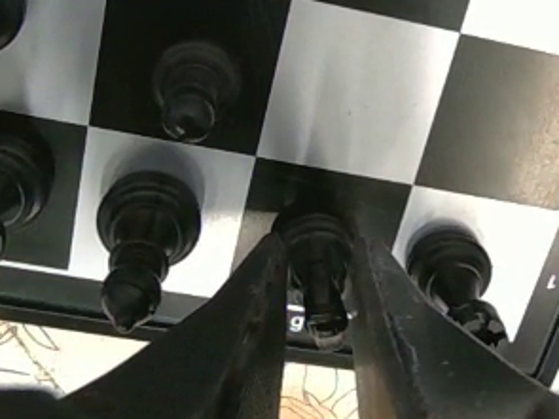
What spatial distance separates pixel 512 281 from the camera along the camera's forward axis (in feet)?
0.567

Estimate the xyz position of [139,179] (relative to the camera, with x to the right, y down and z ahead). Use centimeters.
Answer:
(-2.6, -0.6, 15.4)

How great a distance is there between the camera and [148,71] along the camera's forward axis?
148mm

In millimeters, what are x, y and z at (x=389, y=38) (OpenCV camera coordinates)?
(20, -31, 147)

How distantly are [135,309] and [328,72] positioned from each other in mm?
54

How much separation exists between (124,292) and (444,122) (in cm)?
6.7

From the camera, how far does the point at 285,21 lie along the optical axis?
145mm

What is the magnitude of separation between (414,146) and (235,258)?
42 millimetres

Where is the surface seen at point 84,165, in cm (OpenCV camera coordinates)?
(-3.6, -0.8, 15.6)

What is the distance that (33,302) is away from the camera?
0.558 feet

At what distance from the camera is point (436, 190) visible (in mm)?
162

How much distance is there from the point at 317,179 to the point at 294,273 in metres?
0.019

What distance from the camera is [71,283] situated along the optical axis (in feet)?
0.551

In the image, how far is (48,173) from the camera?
0.153 meters

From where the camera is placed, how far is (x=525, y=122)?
15.6 centimetres

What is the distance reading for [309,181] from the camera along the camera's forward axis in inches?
6.28
